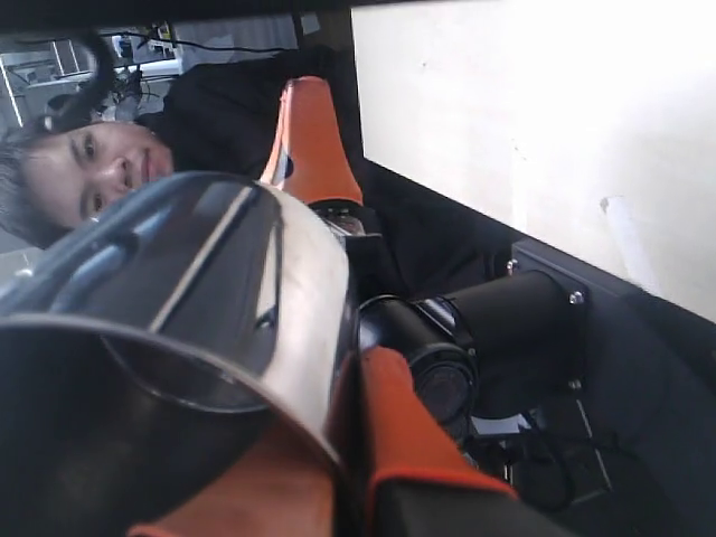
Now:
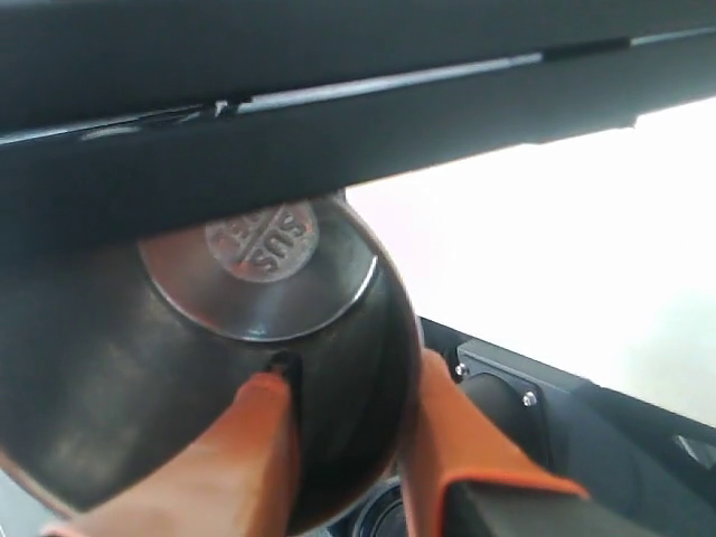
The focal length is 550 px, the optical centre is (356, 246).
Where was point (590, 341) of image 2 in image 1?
[649, 250]
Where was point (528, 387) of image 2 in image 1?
[577, 287]
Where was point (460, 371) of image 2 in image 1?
[511, 266]
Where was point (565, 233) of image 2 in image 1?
[649, 139]
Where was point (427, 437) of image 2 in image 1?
on the gripper
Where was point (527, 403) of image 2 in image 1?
[573, 301]
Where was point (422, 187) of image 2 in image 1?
[504, 78]
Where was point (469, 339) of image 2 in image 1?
[524, 238]
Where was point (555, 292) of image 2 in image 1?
[624, 199]
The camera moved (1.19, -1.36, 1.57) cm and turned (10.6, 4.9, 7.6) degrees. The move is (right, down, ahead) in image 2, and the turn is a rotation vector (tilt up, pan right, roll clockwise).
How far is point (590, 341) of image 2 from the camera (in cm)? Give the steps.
Match in image 1: (649, 250)
Lens distortion: small
With the camera's turn undone = (649, 250) rotated by (-10.6, -4.9, -7.6) degrees = (599, 316)
Disparity in y = 316 - 341 = -25 px
Pixels from centre = 316 - 246 = 70 px
Depth = (focal length * move down - pixels from centre * move ahead) / disparity = (550 * (-1.36) - 70 * 1.57) / (-25) = (-748 - 109.9) / (-25) = -857.9 / (-25) = 34.3 cm
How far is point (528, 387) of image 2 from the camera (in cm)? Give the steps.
Match in image 1: (577, 287)
Lens distortion: small
With the camera's turn undone = (577, 287) rotated by (-10.6, -4.9, -7.6) degrees = (539, 362)
Disparity in y = 362 - 387 = -25 px
Pixels from centre = 362 - 246 = 116 px
Depth = (focal length * move down - pixels from centre * move ahead) / disparity = (550 * (-1.36) - 116 * 1.57) / (-25) = (-748 - 182.12) / (-25) = -930.12 / (-25) = 37.2 cm
